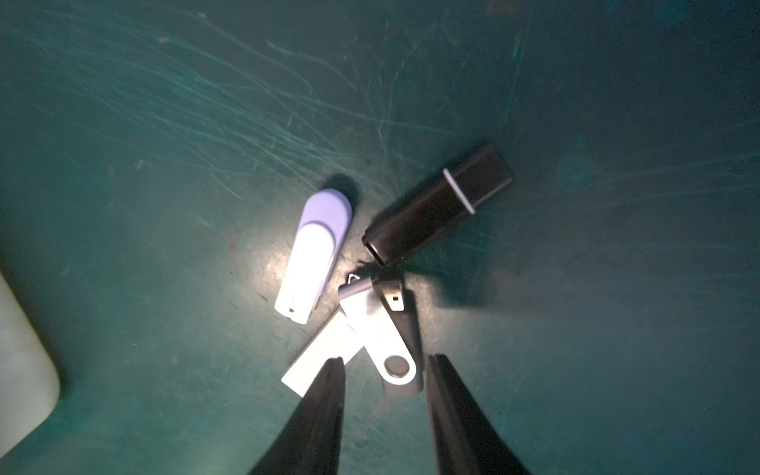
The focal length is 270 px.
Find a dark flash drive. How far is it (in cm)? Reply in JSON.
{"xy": [455, 193], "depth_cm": 9.4}
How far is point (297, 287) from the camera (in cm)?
11.8
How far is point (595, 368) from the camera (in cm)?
11.2
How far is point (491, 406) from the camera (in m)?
0.127
